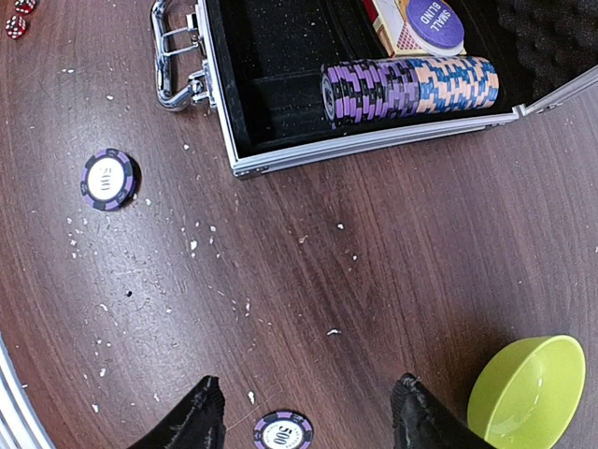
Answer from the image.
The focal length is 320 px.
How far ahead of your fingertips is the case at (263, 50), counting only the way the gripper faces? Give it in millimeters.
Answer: Roughly 160 millimeters ahead of the tips.
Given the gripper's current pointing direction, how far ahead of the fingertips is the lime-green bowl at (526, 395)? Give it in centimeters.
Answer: About 5.9 centimeters, forward only.
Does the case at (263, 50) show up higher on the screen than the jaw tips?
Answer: Yes.
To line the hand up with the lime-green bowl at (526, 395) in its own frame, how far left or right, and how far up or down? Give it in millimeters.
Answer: It's 189 millimeters right and 127 millimeters down.
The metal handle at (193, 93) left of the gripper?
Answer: Yes
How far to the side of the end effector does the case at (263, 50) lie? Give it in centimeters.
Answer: Roughly 3.0 centimeters left.
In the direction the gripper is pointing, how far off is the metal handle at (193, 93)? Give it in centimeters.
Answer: Close to 11.7 centimeters.
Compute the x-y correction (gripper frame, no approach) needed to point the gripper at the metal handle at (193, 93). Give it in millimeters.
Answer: It's 65 millimeters left and 89 millimeters up.
